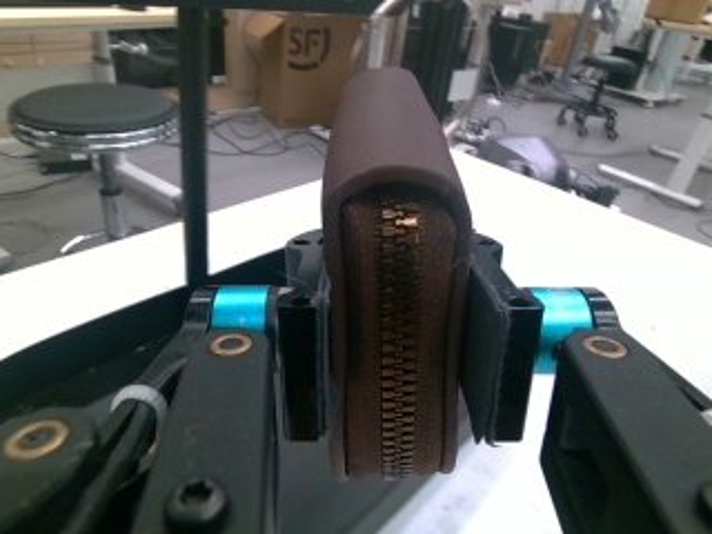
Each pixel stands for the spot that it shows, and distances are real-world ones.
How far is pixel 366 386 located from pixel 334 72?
2612 mm

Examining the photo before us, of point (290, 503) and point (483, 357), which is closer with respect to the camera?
point (483, 357)

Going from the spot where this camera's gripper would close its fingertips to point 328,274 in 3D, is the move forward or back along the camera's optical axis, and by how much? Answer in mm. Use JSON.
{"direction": "back", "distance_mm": 25}

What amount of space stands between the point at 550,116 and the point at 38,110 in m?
3.210

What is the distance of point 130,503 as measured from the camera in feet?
0.194

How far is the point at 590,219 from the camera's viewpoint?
481 mm

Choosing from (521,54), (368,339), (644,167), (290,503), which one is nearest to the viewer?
(368,339)

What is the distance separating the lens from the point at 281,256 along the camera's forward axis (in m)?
0.301

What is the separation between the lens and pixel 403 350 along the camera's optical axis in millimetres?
91

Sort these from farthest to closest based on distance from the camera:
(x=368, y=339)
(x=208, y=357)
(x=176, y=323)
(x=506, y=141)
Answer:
(x=506, y=141) > (x=176, y=323) > (x=368, y=339) > (x=208, y=357)

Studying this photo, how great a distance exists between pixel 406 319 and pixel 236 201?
5.864 ft

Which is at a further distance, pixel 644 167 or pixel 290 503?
pixel 644 167

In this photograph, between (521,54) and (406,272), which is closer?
(406,272)

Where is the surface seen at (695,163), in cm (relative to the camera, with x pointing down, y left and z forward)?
(-47.6, -156.2, 223.4)

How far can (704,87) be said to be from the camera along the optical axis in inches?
172.30

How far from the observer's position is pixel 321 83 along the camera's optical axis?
2495 mm

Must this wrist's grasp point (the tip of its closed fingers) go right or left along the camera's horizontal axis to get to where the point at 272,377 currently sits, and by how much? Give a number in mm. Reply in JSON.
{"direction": "left", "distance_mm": 19}

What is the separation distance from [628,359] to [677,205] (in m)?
2.693

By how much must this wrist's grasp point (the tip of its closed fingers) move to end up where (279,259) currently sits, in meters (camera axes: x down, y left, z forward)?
(-0.012, 0.055, 0.186)

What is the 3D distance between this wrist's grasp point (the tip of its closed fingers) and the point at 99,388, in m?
0.184

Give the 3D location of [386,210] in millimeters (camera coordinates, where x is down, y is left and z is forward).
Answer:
(-10, -5, 84)

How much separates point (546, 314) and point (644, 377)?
0.065 ft

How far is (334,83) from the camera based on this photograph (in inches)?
99.72

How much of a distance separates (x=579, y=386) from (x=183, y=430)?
53 millimetres

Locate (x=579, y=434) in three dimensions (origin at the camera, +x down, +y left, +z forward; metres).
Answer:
(0.024, -0.032, 0.069)

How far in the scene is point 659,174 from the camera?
2.635 m

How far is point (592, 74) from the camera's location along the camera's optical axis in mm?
3711
